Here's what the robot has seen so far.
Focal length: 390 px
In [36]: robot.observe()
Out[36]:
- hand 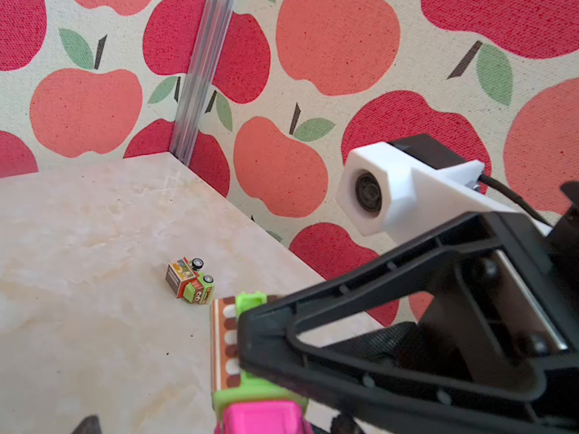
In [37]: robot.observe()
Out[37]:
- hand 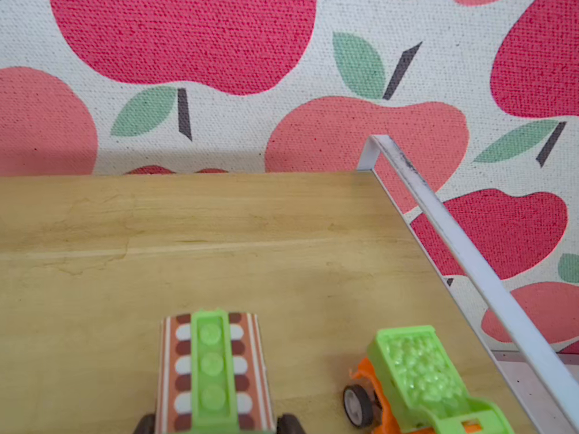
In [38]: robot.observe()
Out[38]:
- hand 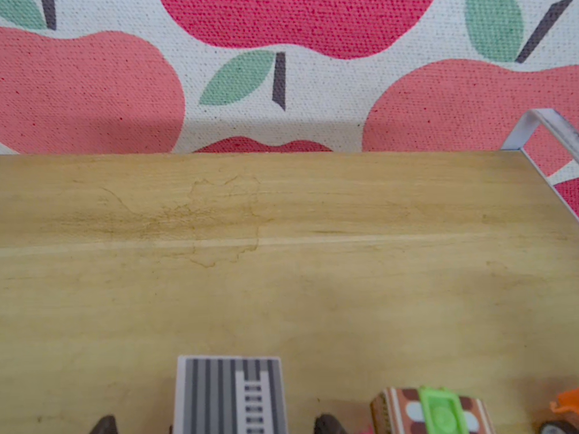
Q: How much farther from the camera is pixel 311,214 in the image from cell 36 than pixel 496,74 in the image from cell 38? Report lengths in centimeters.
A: 32.0
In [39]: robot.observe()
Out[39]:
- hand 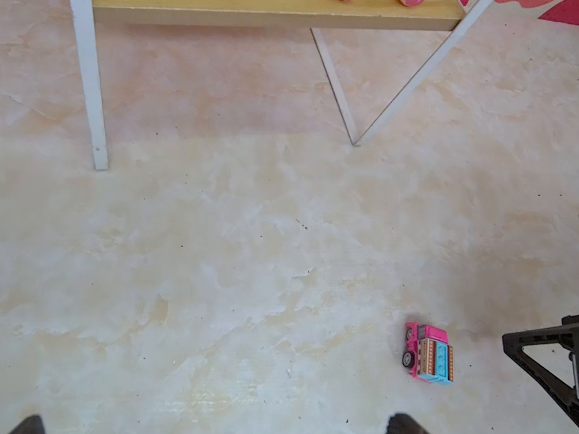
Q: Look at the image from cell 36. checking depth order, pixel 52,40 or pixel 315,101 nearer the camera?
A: pixel 52,40
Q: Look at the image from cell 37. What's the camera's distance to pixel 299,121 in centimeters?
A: 34.5
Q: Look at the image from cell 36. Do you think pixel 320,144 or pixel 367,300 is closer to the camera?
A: pixel 367,300
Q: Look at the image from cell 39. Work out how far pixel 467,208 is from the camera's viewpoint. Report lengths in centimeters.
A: 48.6
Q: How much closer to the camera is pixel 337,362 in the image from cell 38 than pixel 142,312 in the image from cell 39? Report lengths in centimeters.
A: 16.5
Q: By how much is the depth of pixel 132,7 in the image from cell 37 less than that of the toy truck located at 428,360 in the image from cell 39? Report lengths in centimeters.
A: 10.0
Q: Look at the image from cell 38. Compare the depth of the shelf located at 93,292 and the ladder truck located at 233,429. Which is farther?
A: shelf
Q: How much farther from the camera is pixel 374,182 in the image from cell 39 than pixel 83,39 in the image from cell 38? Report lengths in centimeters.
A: 19.2
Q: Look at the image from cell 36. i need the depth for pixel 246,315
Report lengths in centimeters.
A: 10.9
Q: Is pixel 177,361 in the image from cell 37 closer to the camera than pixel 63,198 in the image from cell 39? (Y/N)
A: Y
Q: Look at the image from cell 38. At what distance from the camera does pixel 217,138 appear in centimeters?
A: 33.5
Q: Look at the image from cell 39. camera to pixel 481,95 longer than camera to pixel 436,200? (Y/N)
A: Y
